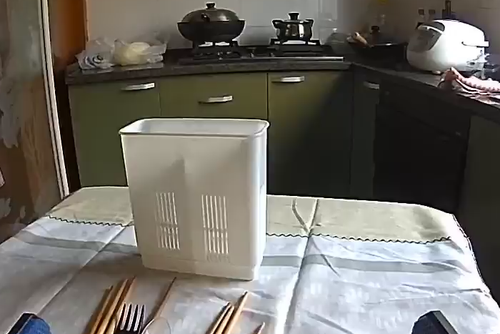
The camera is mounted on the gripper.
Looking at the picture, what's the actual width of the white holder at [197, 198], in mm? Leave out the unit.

143

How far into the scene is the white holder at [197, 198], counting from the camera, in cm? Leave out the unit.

43.1

